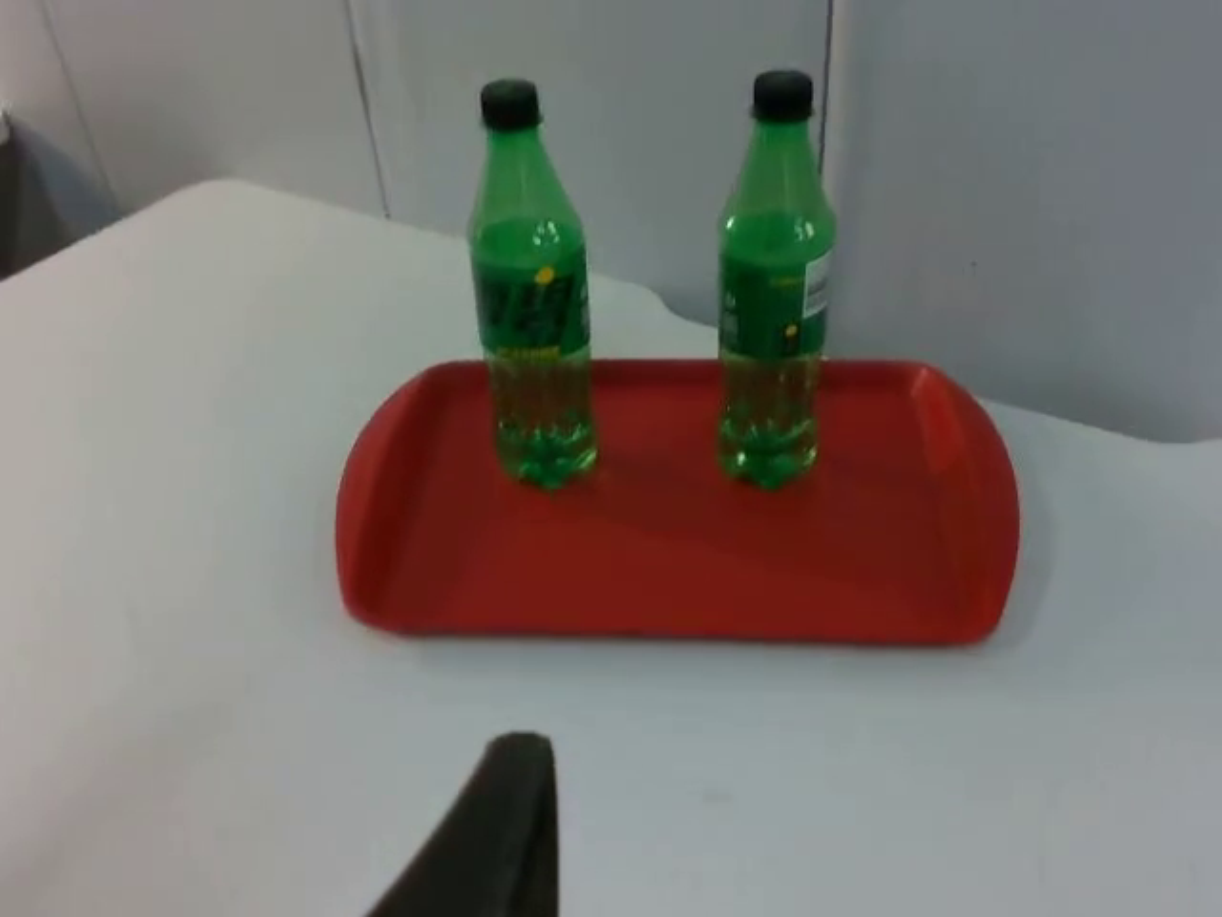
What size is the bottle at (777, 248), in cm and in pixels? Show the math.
Physical size ≈ 24.0 cm
Opposite edges: (775, 486), (779, 71)
Size in pixels = √((779 − 775)² + (486 − 71)²) = 415 px
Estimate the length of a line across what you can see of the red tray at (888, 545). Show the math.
Physical size ≈ 38.3 cm
Opposite edges: (338, 502), (1016, 502)
Size in pixels = 1016 − 338 = 678 px
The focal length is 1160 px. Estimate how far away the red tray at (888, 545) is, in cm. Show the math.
Distance = focal length × physical size / size in pixels = 1160 × 38.3 / 678 = 65.5 cm
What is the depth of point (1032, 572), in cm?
64.1
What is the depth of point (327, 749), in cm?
57.0
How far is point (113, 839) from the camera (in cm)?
53.6
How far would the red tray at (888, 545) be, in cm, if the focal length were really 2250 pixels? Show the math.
Distance = focal length × physical size / size in pixels = 2250 × 38.3 / 678 = 127.1 cm
